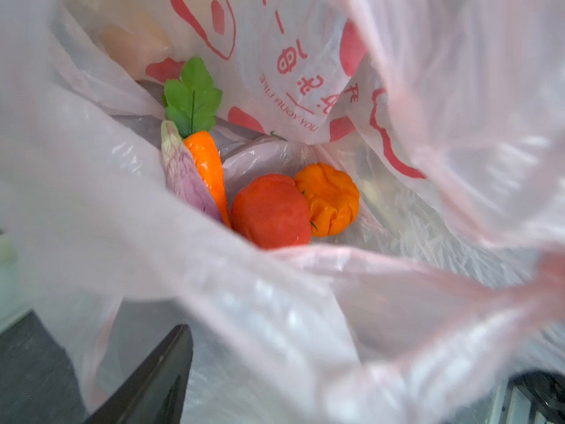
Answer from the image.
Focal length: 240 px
Prompt: Determine the axial distance between the fingertips and the orange carrot at column 200, row 143.
Response: Around 164 mm

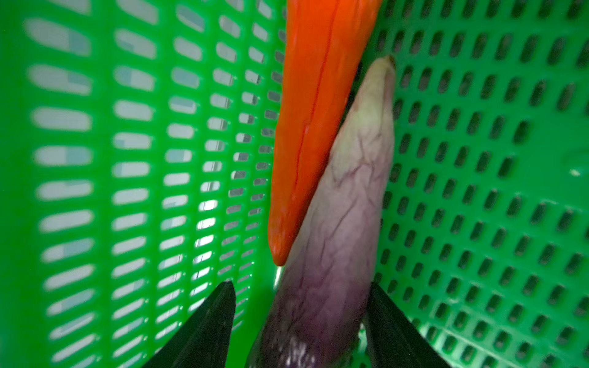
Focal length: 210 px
Prompt: Determine the axial distance between the fingertips and the orange carrot at column 330, row 27.
Response: Around 22 mm

